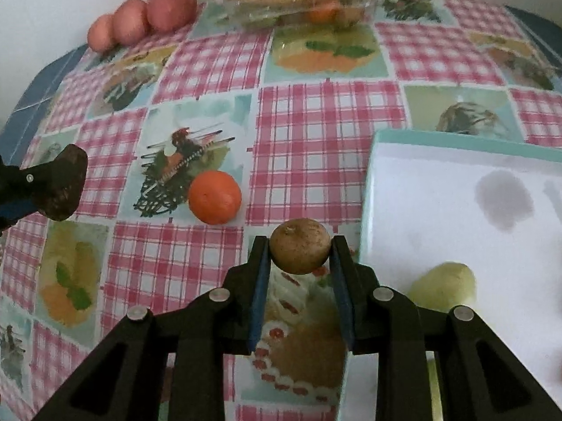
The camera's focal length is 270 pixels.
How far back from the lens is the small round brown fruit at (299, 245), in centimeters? Measured from the camera, the small round brown fruit at (299, 245) is 10 cm away.
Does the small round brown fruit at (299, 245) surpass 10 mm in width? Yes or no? Yes.
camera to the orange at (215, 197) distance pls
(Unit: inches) Along the camera's viewing axis, the orange at (215, 197) is 6 in out.
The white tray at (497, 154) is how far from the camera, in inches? From the lens, the white tray at (497, 154) is about 6 in away.
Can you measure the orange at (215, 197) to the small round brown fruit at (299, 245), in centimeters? The actual distance between the orange at (215, 197) and the small round brown fruit at (299, 245) is close to 8 cm.
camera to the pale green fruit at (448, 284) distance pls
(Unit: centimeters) From the lens, the pale green fruit at (448, 284) is about 11 cm away.
